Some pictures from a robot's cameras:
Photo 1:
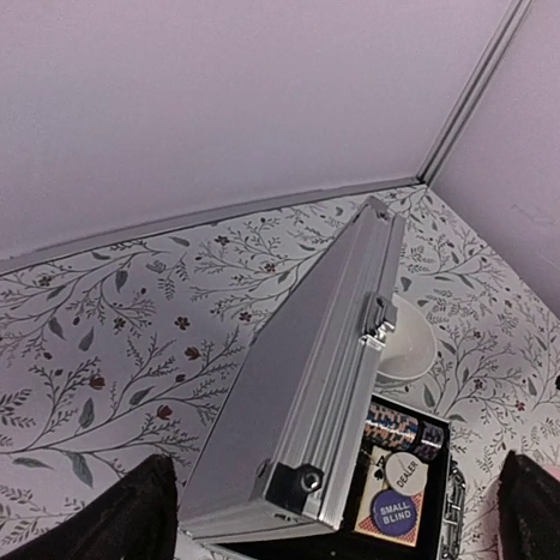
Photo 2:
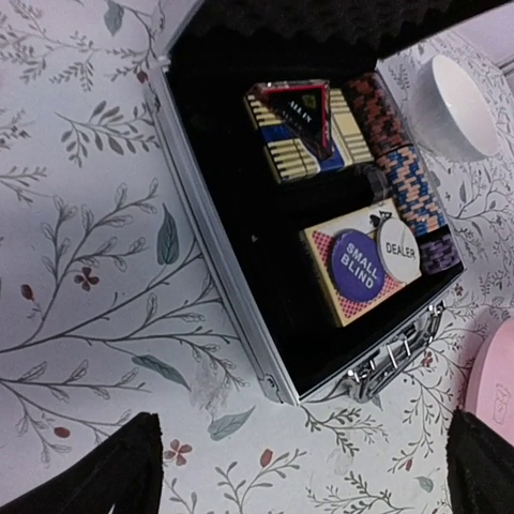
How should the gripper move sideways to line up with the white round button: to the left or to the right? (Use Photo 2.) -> Right.
